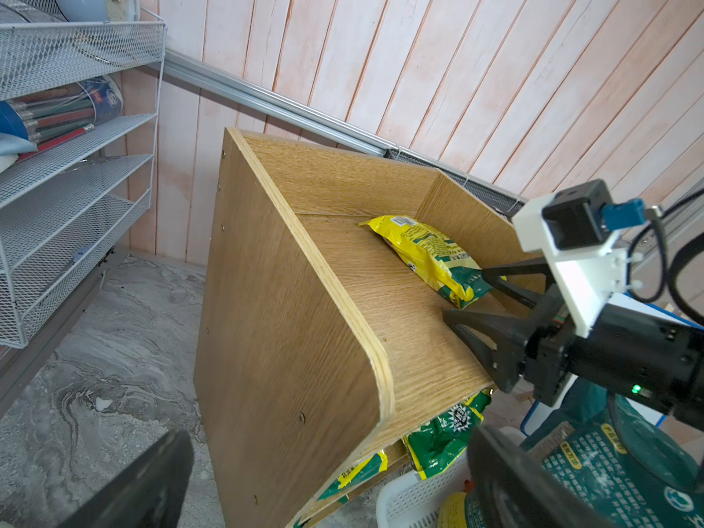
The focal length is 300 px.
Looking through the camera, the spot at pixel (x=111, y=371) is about 43.3 cm away.
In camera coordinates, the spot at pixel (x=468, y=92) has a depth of 55.1 cm.
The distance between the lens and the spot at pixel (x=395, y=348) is 24.4 cm.
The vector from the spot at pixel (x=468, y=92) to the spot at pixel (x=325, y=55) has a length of 25.9 cm.
